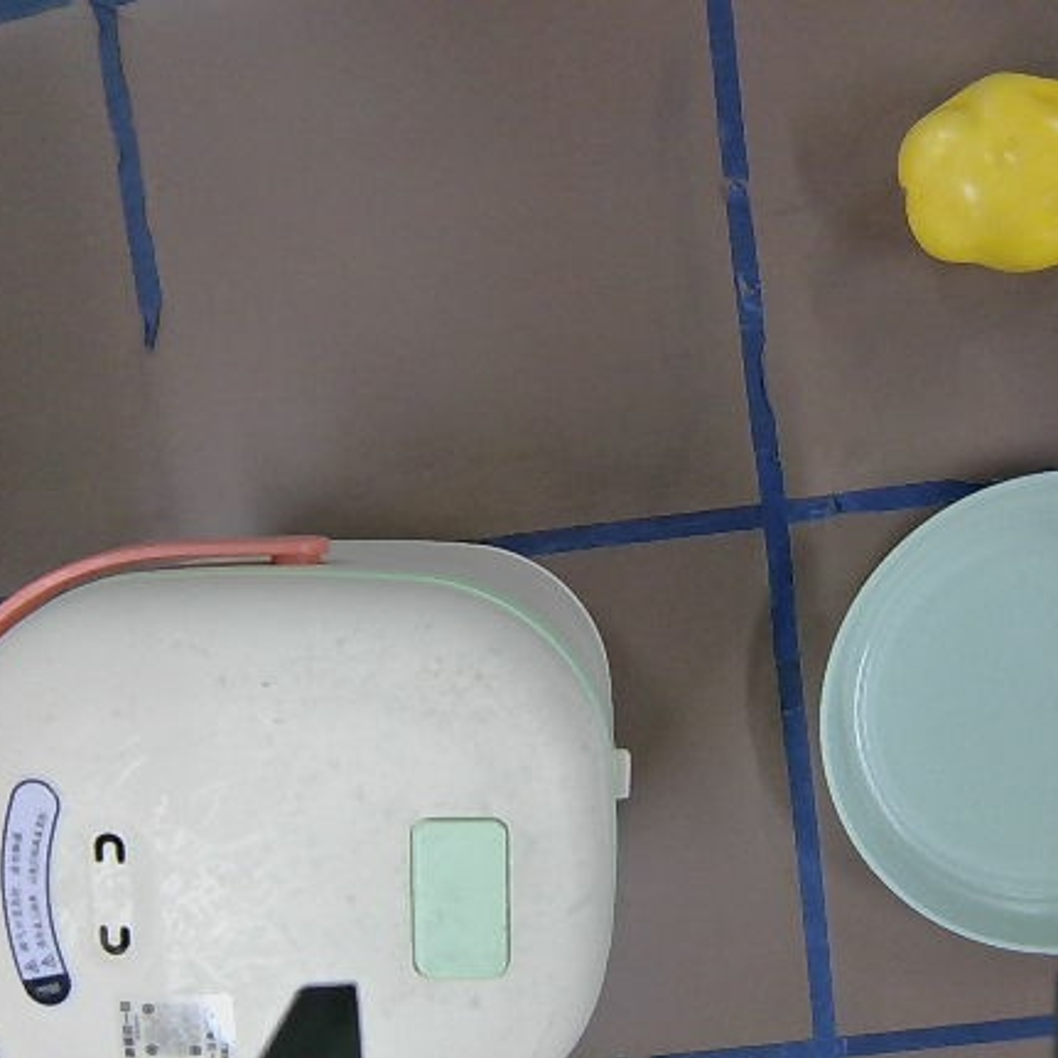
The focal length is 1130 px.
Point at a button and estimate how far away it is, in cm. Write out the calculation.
Position in the image: (460, 897)
Edges: (460, 818), (460, 978)
Apparent span = 978 - 818 = 160 px
Actual span: about 4.4 cm
Depth = focal length * actual span / apparent span = 1130 * 4.4 / 160 = 31.1 cm
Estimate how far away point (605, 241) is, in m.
0.46
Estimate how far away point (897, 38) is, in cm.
44.2
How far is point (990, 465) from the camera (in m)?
0.46
